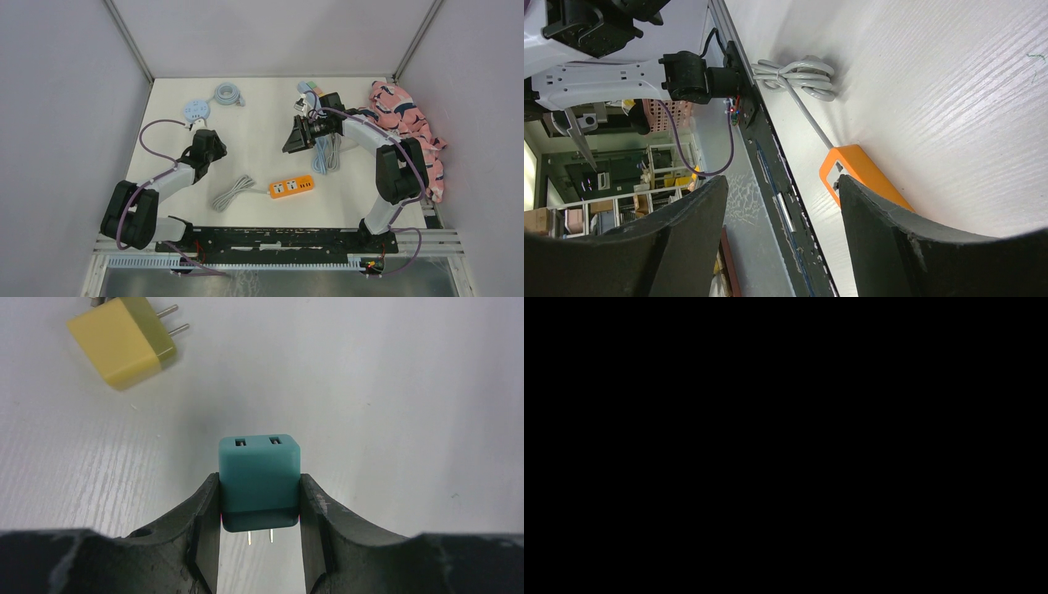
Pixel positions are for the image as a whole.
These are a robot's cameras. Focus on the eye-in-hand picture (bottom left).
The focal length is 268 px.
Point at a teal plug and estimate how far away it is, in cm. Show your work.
Location: (259, 464)
Edges: (259, 435), (259, 530)
Apparent span = 530 - 435 = 95 px
Physical span ~ 4.8 cm
Distance from the camera = focal length * physical span / apparent span = 268 * 4.8 / 95 = 13.5 cm
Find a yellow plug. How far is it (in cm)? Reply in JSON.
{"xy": [120, 343], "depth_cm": 14.5}
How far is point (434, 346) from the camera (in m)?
0.26
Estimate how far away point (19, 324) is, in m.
0.15
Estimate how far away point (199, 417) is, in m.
0.19
